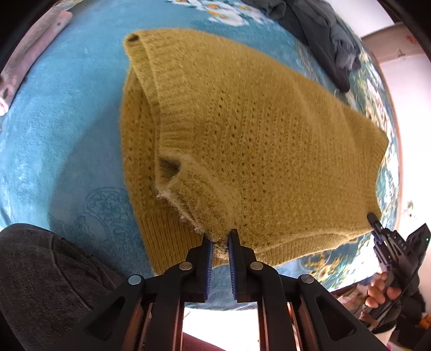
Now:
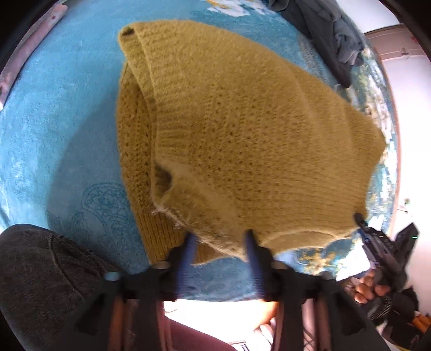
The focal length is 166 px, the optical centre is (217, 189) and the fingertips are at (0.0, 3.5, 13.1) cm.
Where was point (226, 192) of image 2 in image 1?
[232, 191]
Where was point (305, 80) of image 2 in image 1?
[303, 83]
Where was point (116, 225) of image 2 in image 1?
[118, 230]
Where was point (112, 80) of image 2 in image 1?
[116, 89]
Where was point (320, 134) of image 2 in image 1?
[320, 134]
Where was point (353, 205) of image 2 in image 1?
[365, 204]
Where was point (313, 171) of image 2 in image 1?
[316, 171]
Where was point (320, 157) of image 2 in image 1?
[323, 157]
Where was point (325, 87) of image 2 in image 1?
[323, 89]
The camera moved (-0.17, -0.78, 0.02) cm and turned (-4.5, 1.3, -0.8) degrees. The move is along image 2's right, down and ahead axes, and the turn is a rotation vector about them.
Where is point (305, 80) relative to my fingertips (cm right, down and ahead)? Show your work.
Match in image 1: (303, 83)
Lens distortion: too large to triangulate
Estimated depth ≈ 16.7 cm
Right of the camera ≈ 12.0 cm
Down from the camera ≈ -14.7 cm
Offset = (right, down, depth) - fingertips = (12.0, -14.7, 16.7) - (0.0, 3.5, 13.1) = (12.0, -18.2, 3.6) cm
Between the fingers? no
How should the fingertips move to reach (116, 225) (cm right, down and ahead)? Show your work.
Match in image 1: (118, 230)
Lens distortion: too large to triangulate
Estimated depth ≈ 14.5 cm
Right of the camera ≈ -10.3 cm
Down from the camera ≈ 3.7 cm
Offset = (right, down, depth) - fingertips = (-10.3, 3.7, 14.5) - (0.0, 3.5, 13.1) = (-10.3, 0.2, 1.4) cm
Between the fingers? no
